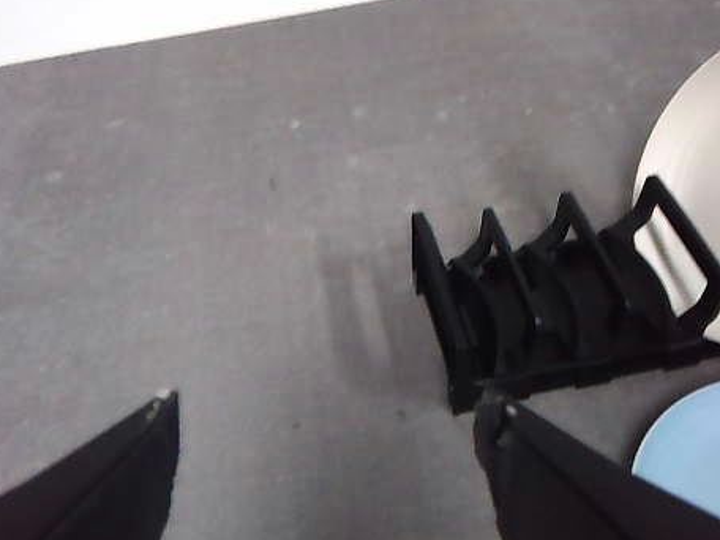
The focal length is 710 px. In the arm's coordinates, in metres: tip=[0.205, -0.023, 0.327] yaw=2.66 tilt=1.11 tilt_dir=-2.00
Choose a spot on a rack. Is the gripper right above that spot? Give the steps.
Rack: pixel (555, 299)
Going straight down, the gripper lands: below the picture
Error right in the picture ~ 0.131 m
Error up in the picture ~ 0.263 m
Picture right, in the arm's axes = (cos(yaw), sin(yaw)) = (cos(2.66), sin(2.66)) = (-0.886, 0.463)
Picture up, in the arm's axes = (-sin(yaw), cos(yaw)) = (-0.463, -0.886)
Move = error right * picture right + error up * picture up = 0.131 * (-0.886, 0.463) + 0.263 * (-0.463, -0.886) = (-0.238, -0.172) m
New position = tip + move = (0.205, -0.023) + (-0.238, -0.172) = (-0.033, -0.195) m
Length of the move = sqrt((-0.238)**2 + (-0.172)**2) = 0.294 m
Lined up (within 0.02 m)? 0.294 >= 0.02, so no
